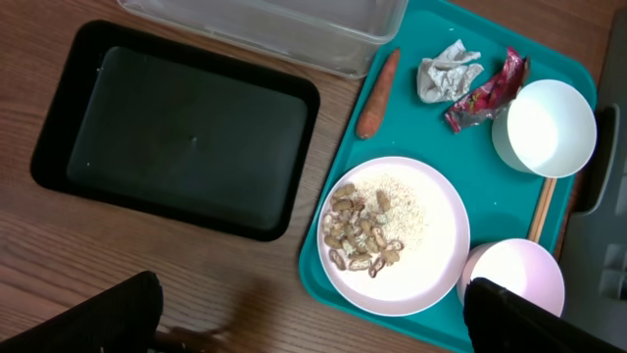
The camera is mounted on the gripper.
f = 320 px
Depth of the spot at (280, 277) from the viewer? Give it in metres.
0.374 m
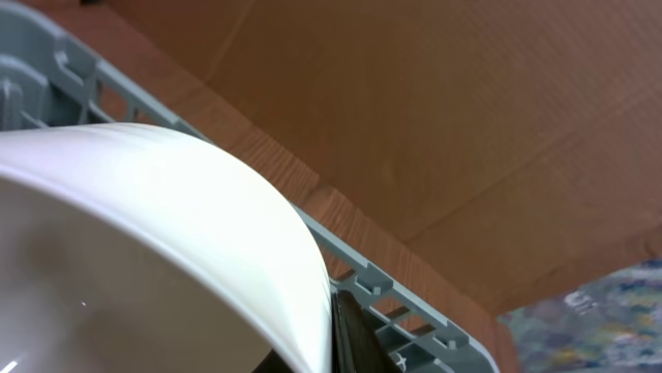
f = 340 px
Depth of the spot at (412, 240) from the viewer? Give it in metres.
0.508 m
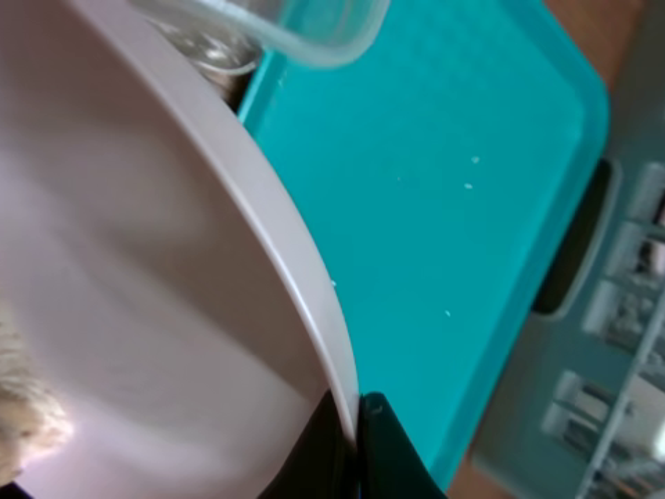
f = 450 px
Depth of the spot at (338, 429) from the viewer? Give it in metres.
0.074 m
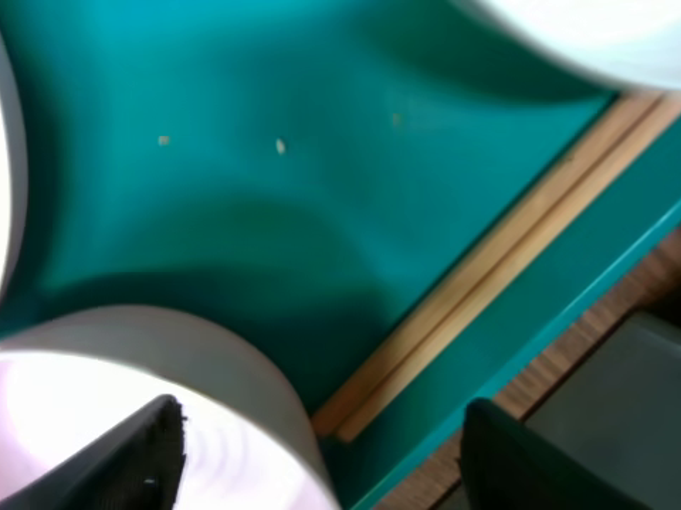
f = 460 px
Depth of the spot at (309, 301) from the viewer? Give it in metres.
0.132 m
